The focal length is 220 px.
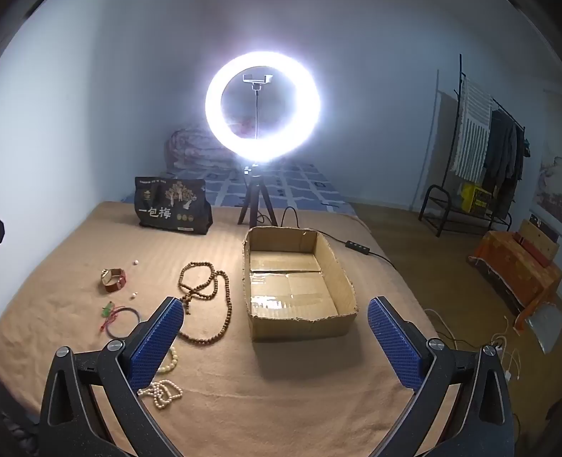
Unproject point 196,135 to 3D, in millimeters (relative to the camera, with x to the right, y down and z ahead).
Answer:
(-483, -543, 1126)

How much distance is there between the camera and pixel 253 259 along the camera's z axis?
1.571 ft

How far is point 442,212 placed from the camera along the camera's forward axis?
196.3cm

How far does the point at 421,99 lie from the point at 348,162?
3.331 ft

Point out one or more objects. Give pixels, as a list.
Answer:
- ring light [262,106]

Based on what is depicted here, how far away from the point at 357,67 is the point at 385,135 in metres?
0.640

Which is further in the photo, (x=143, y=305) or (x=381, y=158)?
(x=381, y=158)

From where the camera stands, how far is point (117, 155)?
0.688 m

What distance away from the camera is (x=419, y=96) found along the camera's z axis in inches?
57.10

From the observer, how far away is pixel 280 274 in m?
0.446

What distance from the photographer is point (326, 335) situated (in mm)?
312

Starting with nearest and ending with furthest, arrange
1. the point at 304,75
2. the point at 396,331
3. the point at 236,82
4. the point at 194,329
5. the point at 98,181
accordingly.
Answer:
the point at 396,331 < the point at 194,329 < the point at 304,75 < the point at 236,82 < the point at 98,181

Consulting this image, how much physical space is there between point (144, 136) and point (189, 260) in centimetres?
82.5

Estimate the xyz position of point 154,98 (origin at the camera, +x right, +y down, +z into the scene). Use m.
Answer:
(-0.665, -0.699, 0.877)

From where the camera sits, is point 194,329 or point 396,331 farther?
point 194,329

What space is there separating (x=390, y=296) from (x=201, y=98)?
167.2cm

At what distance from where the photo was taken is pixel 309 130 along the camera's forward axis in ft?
1.475

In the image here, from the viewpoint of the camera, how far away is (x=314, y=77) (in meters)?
1.412
